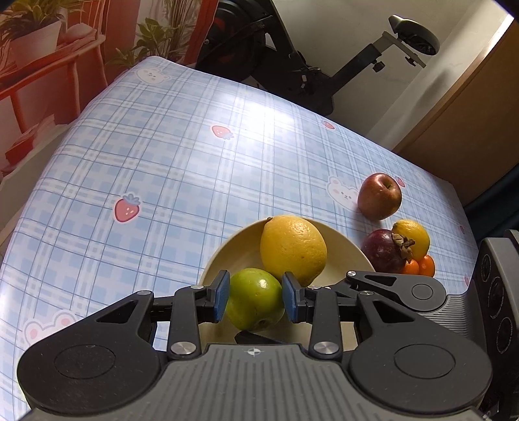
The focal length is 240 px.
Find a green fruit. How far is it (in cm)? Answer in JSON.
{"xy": [253, 296], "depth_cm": 14.5}
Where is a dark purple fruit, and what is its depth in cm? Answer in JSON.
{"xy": [384, 251], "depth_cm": 23.6}
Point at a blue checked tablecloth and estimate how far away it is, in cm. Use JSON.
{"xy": [162, 162], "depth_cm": 23.8}
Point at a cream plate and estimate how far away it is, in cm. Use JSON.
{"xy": [234, 256], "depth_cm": 19.9}
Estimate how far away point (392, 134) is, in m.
0.789
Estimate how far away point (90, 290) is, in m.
0.156
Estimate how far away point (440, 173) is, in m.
0.579
